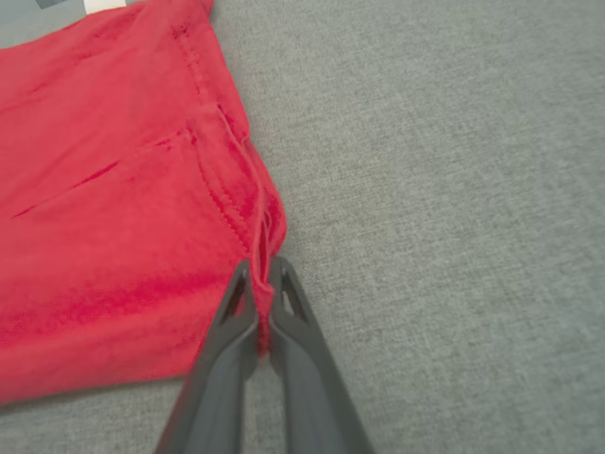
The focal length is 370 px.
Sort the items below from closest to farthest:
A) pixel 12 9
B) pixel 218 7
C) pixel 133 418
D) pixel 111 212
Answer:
pixel 133 418
pixel 111 212
pixel 218 7
pixel 12 9

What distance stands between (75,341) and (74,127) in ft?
0.35

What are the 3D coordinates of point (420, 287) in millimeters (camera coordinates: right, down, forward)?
(35, 19, 116)

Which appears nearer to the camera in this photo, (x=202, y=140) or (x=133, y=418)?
(x=133, y=418)

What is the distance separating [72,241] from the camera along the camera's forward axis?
0.12 metres

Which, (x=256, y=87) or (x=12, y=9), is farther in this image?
(x=12, y=9)

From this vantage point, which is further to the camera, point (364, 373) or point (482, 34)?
point (482, 34)

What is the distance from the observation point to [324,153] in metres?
0.15

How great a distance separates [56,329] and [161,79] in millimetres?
119

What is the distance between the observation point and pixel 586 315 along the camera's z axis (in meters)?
0.11

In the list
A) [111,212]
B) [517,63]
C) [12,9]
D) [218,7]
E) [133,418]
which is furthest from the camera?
[12,9]

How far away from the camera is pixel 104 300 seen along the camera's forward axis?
11.0cm

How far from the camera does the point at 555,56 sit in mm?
169

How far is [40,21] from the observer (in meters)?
0.24

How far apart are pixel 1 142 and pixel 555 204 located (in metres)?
0.23

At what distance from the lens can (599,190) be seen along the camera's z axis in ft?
0.43

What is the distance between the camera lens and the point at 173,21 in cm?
18.3

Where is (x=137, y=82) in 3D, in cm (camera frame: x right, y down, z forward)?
(-7.9, -6.9, 16.8)

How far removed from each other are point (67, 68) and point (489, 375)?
238 mm

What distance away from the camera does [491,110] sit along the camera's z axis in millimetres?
153

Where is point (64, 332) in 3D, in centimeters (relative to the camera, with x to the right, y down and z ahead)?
(-7.7, 3.4, 10.8)

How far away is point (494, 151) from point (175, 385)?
5.31 inches
